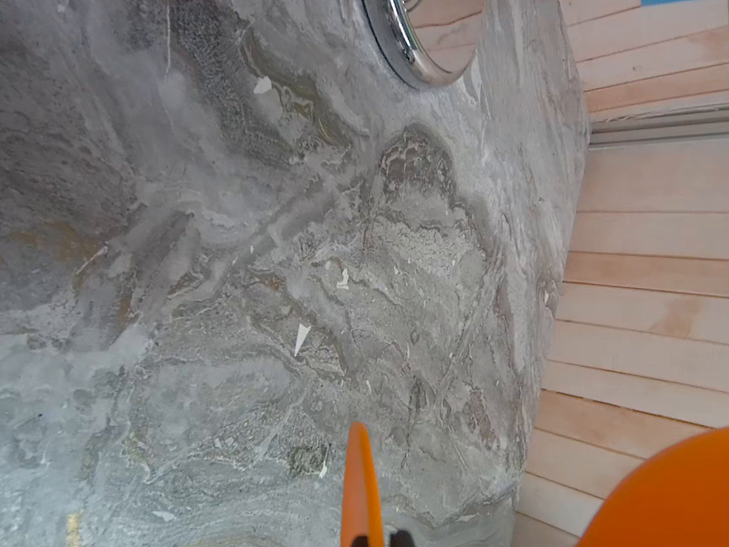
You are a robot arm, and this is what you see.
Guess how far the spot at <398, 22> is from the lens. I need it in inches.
I'd estimate 11.6 inches.

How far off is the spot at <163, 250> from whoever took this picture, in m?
Maybe 0.201 meters.

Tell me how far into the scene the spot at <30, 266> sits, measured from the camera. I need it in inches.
The depth is 6.4 inches.

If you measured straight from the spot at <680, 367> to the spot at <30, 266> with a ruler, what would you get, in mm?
Somewhere around 792 millimeters.

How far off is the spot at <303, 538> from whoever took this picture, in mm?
I'd say 282 millimeters.

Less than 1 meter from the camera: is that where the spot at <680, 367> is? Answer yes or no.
yes

